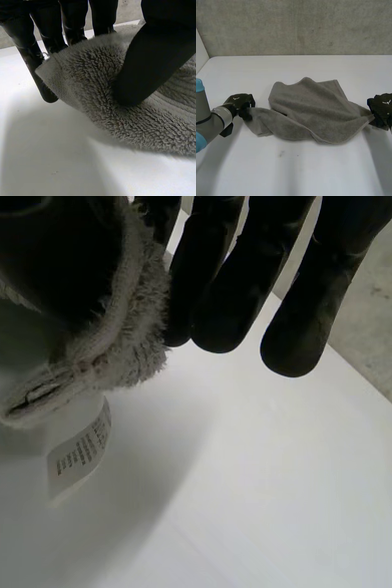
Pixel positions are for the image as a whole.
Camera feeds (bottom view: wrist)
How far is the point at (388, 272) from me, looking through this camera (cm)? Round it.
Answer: About 60 cm.
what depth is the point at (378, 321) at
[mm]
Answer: About 629 mm.
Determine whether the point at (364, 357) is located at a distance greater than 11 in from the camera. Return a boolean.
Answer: True
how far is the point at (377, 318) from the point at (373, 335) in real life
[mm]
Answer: About 29 mm.
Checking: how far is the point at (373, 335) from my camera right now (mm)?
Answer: About 639 mm.
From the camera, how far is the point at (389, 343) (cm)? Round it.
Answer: About 64 cm.
